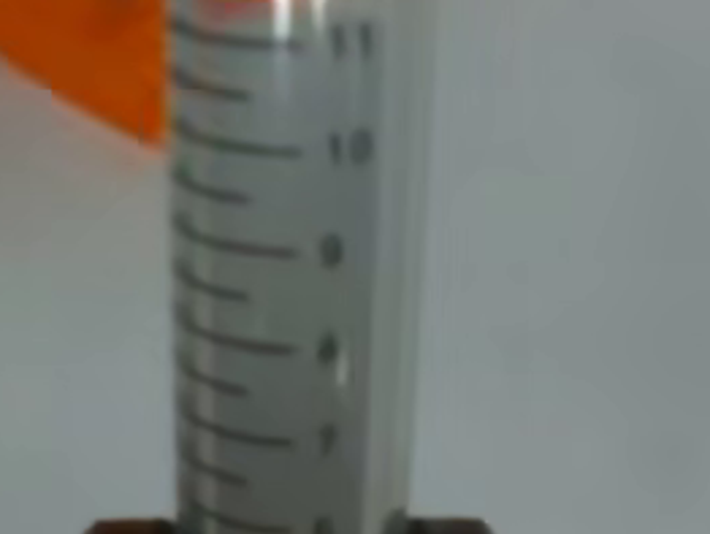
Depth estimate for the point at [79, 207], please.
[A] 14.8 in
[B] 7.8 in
A
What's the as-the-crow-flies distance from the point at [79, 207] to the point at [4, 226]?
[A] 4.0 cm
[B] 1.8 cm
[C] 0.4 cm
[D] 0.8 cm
B
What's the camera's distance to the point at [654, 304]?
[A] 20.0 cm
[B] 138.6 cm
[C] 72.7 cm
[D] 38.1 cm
D
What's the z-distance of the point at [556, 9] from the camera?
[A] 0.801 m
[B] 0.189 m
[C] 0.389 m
C
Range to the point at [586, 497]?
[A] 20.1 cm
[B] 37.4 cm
B
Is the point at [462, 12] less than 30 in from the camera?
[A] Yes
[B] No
A
